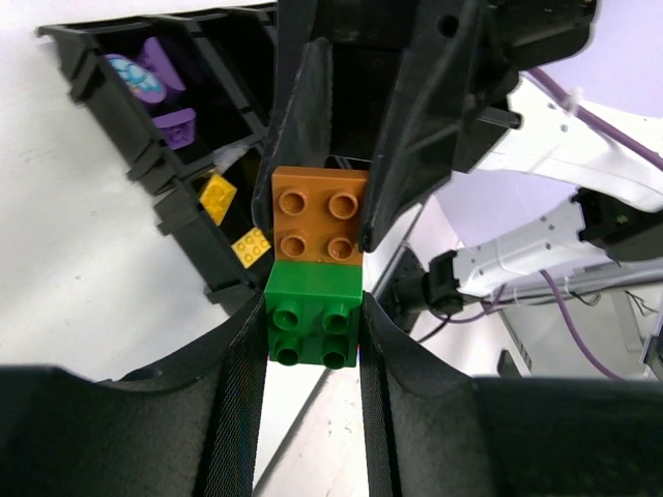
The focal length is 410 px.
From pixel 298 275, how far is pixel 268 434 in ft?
1.254

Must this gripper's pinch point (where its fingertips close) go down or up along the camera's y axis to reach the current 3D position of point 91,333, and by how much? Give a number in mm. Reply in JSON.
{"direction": "down", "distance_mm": 55}

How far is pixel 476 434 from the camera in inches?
1.35

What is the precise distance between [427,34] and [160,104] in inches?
14.53

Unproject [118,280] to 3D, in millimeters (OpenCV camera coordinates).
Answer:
(-199, 27, 378)

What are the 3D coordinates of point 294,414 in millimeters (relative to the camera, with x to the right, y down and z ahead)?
(-43, 198, 489)

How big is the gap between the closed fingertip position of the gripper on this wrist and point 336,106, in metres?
0.089

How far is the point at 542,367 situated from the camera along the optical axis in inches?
45.14

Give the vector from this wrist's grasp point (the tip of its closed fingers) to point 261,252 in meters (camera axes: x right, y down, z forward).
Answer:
(-0.078, -0.016, 0.347)

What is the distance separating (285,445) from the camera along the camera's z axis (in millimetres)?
467

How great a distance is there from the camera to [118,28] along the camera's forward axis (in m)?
0.393

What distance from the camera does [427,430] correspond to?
0.049m

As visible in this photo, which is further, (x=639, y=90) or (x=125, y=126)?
(x=639, y=90)

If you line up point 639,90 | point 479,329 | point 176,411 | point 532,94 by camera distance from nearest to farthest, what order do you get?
1. point 176,411
2. point 532,94
3. point 639,90
4. point 479,329

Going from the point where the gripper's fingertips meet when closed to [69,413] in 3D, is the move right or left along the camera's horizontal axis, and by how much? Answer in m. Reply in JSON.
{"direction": "left", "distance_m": 0.020}

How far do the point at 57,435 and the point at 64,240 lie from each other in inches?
14.83

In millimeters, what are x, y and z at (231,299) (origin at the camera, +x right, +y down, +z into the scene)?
(-102, 51, 421)

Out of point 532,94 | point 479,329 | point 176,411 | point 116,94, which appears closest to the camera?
point 176,411

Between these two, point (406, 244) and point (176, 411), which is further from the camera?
point (406, 244)

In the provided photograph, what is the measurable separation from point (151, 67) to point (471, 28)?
1.284ft

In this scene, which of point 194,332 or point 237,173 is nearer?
point 194,332

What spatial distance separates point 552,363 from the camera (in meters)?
1.129

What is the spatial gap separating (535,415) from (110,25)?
49.8cm

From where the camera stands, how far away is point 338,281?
13.4cm

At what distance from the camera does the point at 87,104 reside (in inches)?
15.31

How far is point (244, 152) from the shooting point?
0.453m

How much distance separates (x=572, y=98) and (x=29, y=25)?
0.480 m
